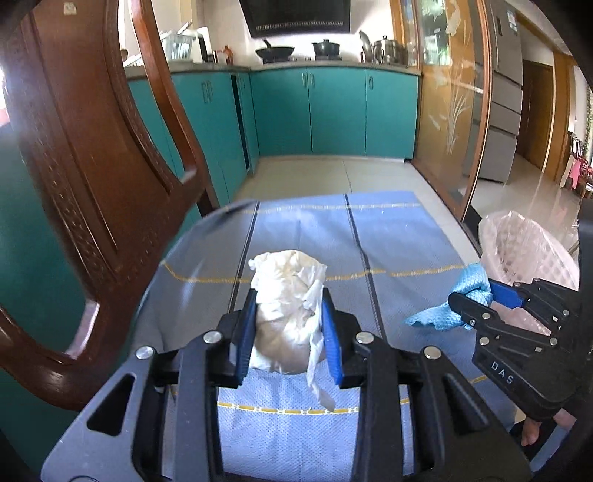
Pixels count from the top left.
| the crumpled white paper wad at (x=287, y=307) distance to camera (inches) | 4 |
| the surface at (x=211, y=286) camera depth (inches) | 11 |
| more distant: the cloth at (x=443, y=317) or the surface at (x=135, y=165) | surface at (x=135, y=165) |
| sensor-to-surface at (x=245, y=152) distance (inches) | 55 |
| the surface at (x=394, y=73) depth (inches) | 47 |
